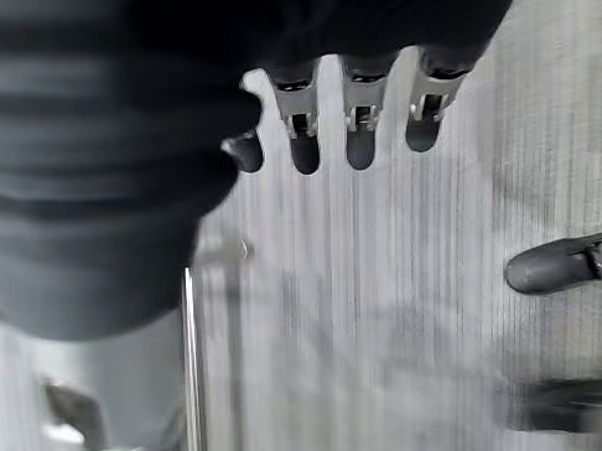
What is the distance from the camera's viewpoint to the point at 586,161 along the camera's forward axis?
520mm

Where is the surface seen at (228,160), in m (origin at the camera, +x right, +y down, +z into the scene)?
(-0.014, -0.012, 0.075)

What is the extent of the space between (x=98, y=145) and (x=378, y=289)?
2.108 ft

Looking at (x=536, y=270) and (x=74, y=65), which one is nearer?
(x=74, y=65)

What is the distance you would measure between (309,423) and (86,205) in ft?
2.67

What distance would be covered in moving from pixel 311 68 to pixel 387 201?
0.53 meters

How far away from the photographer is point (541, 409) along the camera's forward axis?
591 millimetres

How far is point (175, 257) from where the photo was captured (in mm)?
80

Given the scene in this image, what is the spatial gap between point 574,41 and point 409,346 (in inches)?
20.28

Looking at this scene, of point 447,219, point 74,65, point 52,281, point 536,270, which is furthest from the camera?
point 447,219

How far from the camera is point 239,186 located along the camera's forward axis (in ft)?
2.45

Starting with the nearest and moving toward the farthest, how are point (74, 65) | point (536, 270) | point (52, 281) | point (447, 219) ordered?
point (74, 65) < point (52, 281) < point (536, 270) < point (447, 219)

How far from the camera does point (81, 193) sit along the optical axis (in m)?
0.06

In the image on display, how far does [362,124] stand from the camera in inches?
5.91

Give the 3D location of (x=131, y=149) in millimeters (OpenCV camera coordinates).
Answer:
(-26, -12, 61)

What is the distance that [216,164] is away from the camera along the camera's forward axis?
0.07m

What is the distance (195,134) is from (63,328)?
0.05 m

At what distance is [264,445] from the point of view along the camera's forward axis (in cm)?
83.3

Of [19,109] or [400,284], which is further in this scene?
[400,284]

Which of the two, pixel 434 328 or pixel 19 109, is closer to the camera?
pixel 19 109

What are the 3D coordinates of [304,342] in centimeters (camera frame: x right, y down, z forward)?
(0.5, 22.5, 74.7)

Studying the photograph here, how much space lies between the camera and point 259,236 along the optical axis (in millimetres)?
749
